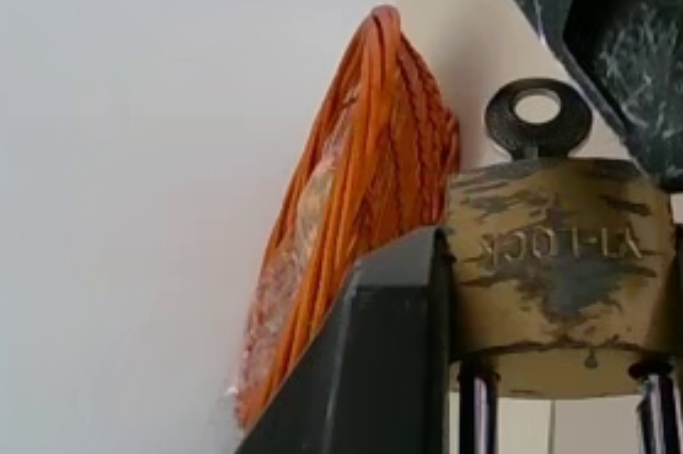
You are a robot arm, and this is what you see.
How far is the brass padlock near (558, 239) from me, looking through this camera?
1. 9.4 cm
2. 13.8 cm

1.

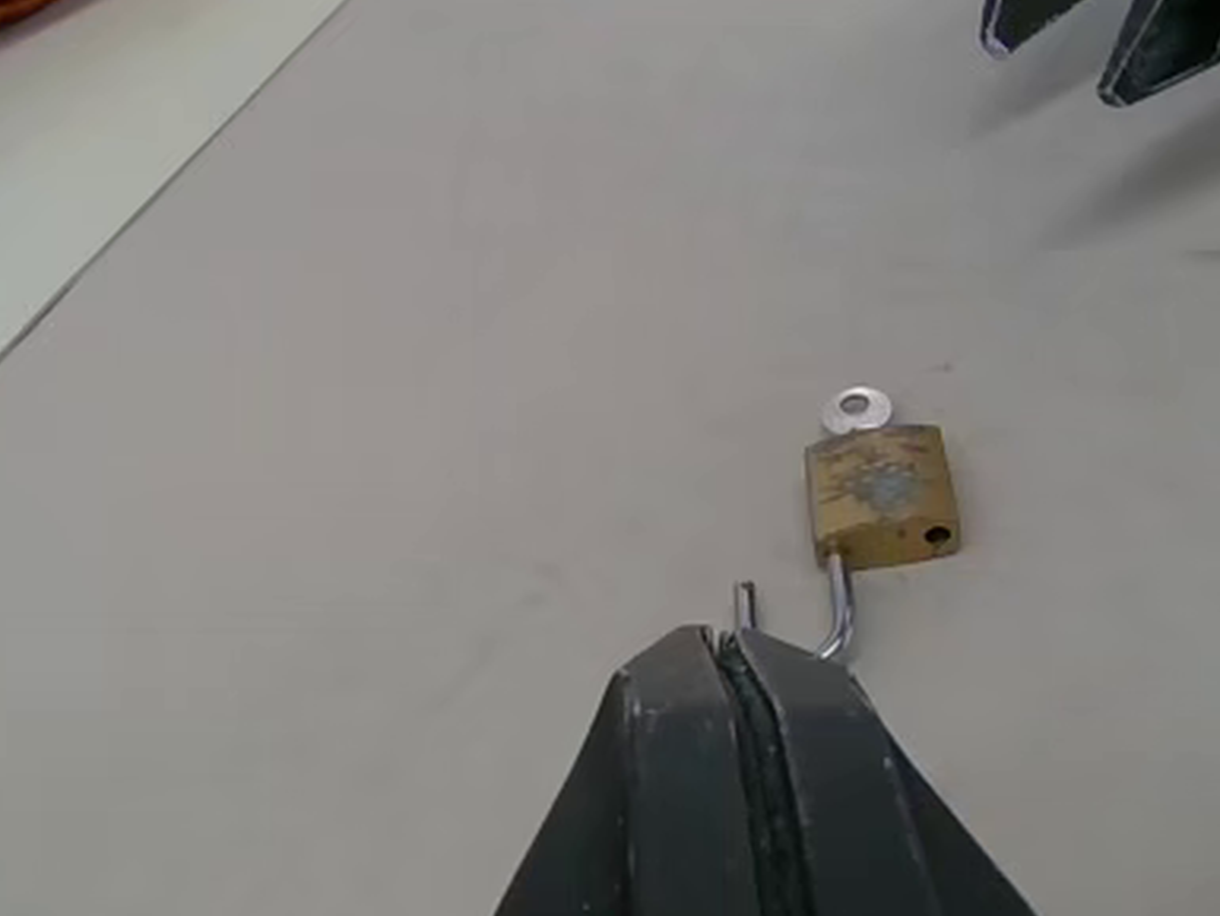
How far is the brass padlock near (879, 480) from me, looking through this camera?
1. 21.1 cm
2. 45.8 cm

1.

